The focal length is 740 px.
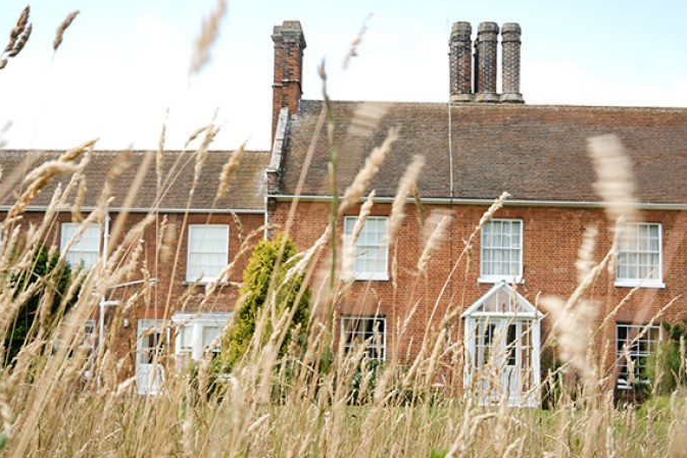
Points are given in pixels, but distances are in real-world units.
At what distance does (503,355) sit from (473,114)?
20.0m

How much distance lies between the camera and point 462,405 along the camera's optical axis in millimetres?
3133

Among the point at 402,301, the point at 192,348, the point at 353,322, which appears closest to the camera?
the point at 192,348

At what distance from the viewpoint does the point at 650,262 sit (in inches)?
716

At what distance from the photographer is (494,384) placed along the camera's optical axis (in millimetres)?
2018

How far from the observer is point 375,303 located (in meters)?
16.5

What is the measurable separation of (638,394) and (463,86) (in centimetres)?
1273

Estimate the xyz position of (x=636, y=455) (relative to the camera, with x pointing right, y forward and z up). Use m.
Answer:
(1.17, 2.95, -0.91)

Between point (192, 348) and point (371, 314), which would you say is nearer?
point (192, 348)

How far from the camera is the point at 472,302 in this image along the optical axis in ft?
60.0

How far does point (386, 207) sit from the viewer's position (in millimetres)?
18611

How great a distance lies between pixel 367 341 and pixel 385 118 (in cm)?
1910

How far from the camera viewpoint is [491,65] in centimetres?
2476

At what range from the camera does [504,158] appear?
19.8 m

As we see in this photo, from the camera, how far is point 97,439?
2.17 metres

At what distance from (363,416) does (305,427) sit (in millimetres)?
583

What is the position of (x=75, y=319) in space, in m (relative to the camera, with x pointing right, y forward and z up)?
(-0.50, 1.37, -0.17)

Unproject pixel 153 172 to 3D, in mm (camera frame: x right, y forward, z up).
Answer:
(-5669, 22018, 1679)

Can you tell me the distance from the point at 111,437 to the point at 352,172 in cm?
1607

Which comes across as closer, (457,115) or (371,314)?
(371,314)

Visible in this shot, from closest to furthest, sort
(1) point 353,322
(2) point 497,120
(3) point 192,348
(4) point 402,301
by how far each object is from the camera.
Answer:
(3) point 192,348
(1) point 353,322
(4) point 402,301
(2) point 497,120

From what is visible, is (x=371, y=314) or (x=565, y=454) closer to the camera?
(x=565, y=454)

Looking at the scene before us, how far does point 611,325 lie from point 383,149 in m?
16.1
